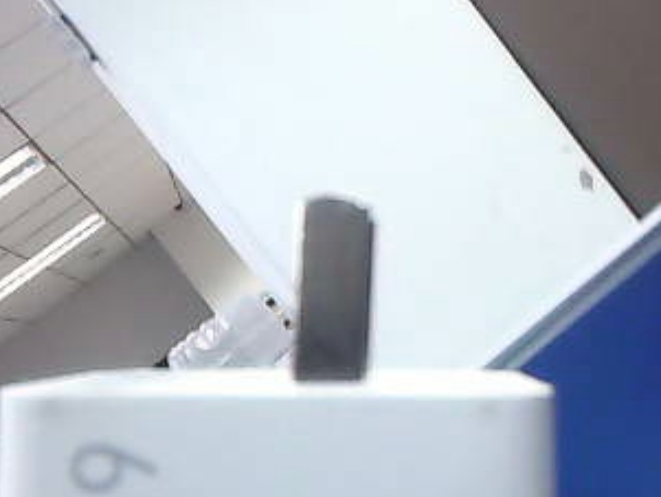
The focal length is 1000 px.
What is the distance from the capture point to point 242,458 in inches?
3.08

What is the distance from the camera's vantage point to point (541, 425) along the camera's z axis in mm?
81

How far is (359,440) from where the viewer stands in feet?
0.261

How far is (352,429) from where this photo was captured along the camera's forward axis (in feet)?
0.261

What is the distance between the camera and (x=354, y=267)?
89mm

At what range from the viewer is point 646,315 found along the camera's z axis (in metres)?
0.555
